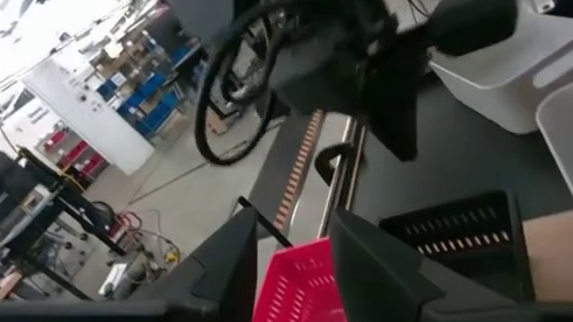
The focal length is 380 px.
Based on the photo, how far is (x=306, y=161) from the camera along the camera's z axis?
2679 millimetres

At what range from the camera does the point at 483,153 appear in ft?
1.569

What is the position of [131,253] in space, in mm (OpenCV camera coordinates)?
(-1395, 833, 3302)

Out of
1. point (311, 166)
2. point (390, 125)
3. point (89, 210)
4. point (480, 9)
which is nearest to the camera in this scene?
point (480, 9)

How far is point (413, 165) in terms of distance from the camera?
550 millimetres

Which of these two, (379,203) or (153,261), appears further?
(153,261)

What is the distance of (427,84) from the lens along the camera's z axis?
68.1 cm

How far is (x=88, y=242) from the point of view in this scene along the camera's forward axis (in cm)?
408.2

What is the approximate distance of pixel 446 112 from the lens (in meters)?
0.589

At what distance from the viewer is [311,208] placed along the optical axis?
220.5cm

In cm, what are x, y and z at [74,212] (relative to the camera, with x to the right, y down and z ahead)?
(-181.0, 44.2, 308.9)

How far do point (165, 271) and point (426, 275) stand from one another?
3082 mm

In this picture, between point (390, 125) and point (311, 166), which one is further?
point (311, 166)

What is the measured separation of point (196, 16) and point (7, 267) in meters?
3.226

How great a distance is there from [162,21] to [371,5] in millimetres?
4200

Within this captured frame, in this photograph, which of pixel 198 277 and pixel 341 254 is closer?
pixel 198 277

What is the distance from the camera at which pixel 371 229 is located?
3.59 inches

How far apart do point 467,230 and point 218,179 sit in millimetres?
3372

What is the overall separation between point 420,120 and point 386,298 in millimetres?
588

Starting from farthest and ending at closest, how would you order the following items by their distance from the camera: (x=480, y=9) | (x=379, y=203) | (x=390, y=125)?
(x=379, y=203), (x=390, y=125), (x=480, y=9)

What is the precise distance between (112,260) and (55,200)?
2.953 ft

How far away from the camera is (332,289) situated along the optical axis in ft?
1.294

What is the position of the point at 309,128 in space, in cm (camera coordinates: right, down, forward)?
(18.0, -25.7, 303.3)
